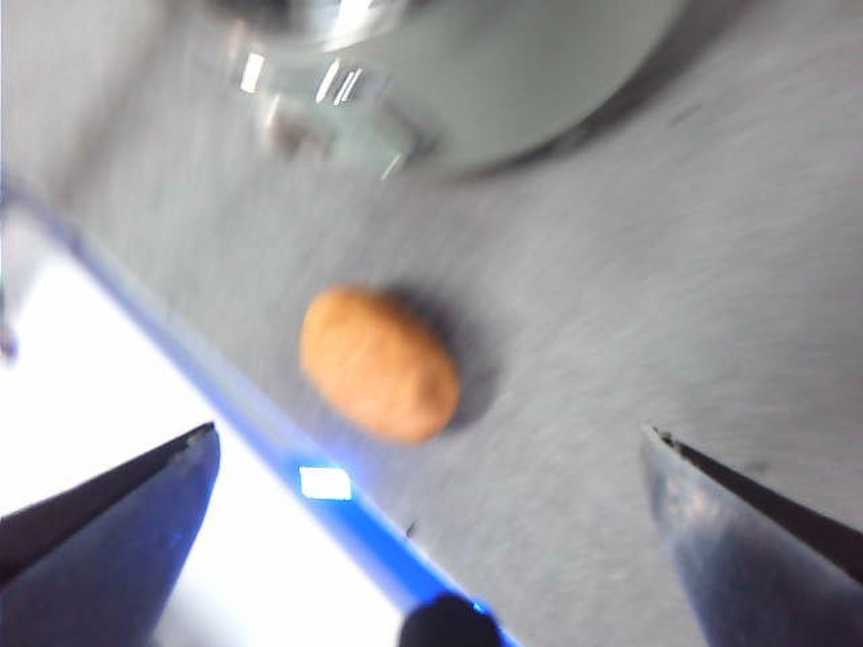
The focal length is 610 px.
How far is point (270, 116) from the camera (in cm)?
26.8
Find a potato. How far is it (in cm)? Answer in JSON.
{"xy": [375, 363], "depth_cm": 28.5}
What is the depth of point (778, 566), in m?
0.085
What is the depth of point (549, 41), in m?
0.232
